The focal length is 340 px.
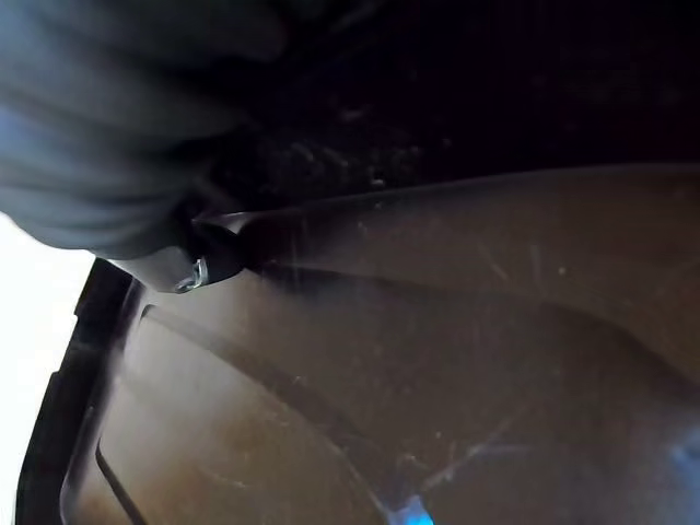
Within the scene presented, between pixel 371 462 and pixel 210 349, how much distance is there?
65 mm

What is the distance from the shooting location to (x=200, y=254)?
0.093 metres

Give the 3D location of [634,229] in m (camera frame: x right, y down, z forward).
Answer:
(0.044, -0.007, 0.050)

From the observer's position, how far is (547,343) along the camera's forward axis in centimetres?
5.4

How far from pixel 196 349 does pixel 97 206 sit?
2.74 inches

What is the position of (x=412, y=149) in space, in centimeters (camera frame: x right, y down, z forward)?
(1.6, -2.7, 7.1)

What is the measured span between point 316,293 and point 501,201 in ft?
0.154

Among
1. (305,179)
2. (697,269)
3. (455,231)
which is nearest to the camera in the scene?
(697,269)

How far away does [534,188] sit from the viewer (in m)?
0.060

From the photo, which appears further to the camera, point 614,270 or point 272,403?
point 272,403

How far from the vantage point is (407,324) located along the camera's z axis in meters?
0.071

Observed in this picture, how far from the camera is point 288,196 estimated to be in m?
0.098

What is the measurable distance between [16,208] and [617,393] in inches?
3.97

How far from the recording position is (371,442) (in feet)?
0.236

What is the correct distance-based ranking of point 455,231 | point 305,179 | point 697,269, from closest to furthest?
point 697,269
point 455,231
point 305,179

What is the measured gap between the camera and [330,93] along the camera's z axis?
0.075 metres

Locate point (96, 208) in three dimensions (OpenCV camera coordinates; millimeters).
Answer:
(-44, -13, 64)

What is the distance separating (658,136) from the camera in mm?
49

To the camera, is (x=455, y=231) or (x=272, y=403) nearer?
(x=455, y=231)

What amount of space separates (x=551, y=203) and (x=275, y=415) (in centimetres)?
7.7

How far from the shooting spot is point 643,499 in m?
0.046

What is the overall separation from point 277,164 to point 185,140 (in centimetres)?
3.0

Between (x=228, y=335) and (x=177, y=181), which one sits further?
(x=228, y=335)
